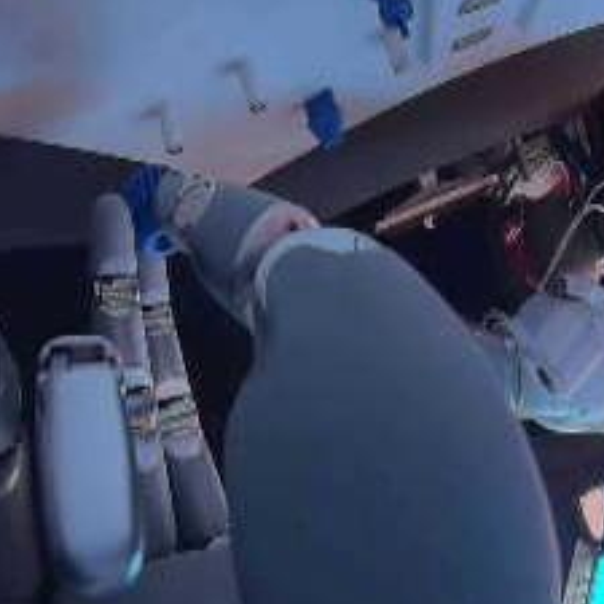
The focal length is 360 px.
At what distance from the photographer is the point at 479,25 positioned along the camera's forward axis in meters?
0.167

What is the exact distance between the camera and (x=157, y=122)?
159 millimetres

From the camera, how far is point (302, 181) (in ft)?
1.242

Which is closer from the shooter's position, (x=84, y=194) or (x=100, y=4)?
(x=100, y=4)

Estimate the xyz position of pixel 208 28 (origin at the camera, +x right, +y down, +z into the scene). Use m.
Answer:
(-0.031, -0.081, 0.117)

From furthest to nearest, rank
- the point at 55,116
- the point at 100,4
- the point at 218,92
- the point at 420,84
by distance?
the point at 420,84, the point at 218,92, the point at 55,116, the point at 100,4

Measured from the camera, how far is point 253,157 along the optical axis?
261 mm

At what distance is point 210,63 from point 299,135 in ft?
0.412

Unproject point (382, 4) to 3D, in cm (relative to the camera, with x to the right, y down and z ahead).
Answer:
(3.6, -9.7, 13.1)

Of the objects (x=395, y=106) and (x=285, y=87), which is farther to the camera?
(x=395, y=106)

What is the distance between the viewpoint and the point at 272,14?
0.126 meters

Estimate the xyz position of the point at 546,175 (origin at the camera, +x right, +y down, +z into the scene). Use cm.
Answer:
(96.1, -39.8, 124.6)

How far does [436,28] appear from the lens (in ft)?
0.531

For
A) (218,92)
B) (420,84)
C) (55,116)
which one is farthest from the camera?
(420,84)

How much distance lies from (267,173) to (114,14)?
21.9 centimetres

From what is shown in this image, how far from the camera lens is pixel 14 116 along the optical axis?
0.101m

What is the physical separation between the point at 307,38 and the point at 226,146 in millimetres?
91

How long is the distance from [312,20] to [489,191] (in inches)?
60.40

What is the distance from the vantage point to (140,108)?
0.469ft

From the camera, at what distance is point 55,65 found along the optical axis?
0.093 m

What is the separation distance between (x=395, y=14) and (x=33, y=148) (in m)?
0.168

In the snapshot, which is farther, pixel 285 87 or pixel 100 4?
pixel 285 87

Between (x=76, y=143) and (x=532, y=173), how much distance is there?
4.897 feet
